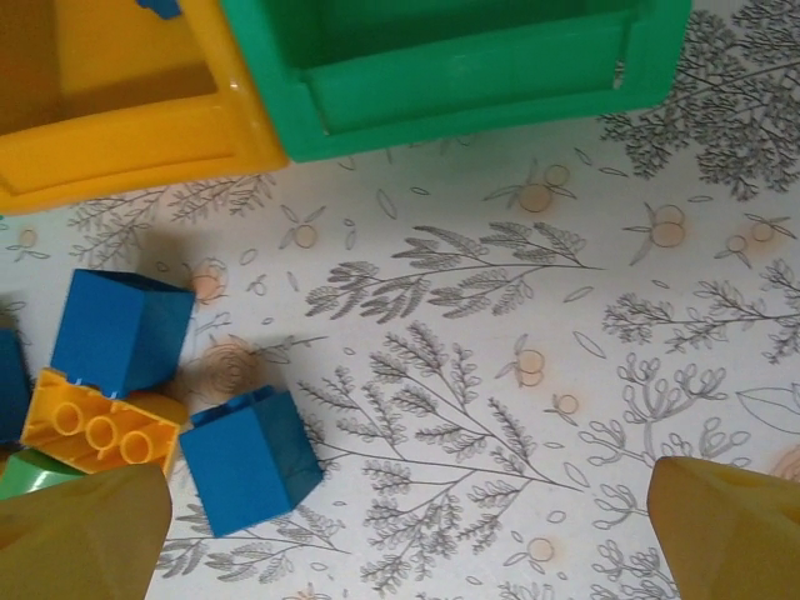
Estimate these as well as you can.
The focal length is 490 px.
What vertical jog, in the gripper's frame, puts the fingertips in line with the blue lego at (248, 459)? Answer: down: 0.048 m
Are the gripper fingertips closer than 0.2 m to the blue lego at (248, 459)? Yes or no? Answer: yes
